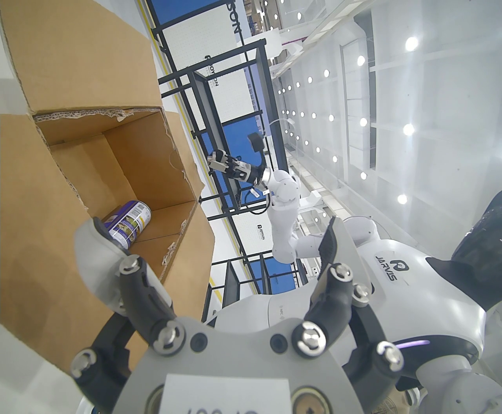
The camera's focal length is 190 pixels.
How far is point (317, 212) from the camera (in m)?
5.960
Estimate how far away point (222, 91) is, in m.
2.683
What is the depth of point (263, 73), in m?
0.831
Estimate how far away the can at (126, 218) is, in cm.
36.8
